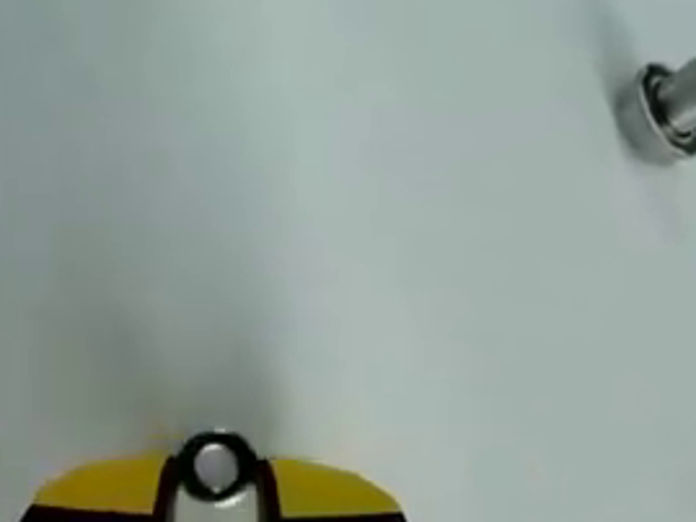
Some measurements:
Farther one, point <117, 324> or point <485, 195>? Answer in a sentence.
I'd go with point <485, 195>.
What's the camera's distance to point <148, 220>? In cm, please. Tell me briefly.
12.8 centimeters from the camera.
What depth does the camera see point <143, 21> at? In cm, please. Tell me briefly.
Roughly 13.8 centimeters.
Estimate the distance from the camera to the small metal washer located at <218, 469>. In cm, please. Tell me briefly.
Looks like 12.0 centimeters.
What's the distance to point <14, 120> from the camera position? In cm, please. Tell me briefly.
About 12.3 centimeters from the camera.
